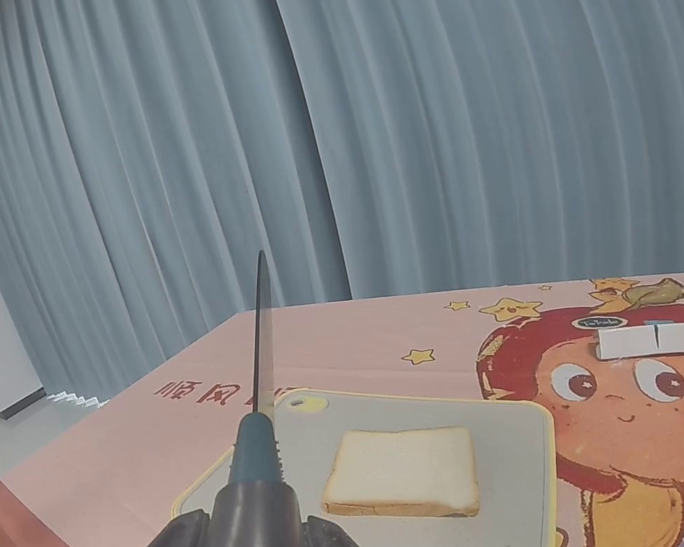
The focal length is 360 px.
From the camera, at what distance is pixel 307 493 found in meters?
0.23

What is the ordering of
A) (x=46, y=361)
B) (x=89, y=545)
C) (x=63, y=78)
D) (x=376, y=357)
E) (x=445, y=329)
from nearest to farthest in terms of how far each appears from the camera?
(x=89, y=545), (x=376, y=357), (x=445, y=329), (x=63, y=78), (x=46, y=361)

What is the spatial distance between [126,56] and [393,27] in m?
1.02

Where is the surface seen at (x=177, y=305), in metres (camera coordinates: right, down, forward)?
(-0.738, 0.132, 1.526)

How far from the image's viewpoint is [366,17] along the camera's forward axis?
0.96 meters

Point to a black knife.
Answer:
[259,337]

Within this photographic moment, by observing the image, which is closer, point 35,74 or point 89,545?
point 89,545

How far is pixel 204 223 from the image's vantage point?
1.38 m

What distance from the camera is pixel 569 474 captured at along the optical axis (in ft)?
0.67

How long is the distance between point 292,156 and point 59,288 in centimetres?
181.5

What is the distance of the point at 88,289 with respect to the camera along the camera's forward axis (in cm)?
172.4

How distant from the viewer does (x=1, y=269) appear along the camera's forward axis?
83.50 inches

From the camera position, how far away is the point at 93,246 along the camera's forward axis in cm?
160.3

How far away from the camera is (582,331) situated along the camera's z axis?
1.255 ft

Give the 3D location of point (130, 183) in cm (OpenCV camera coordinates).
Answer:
(-89.4, -42.5, 140.1)

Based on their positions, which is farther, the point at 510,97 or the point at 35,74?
the point at 35,74

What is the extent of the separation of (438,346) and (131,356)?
1.89 metres

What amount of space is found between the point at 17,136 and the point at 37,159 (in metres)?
0.29
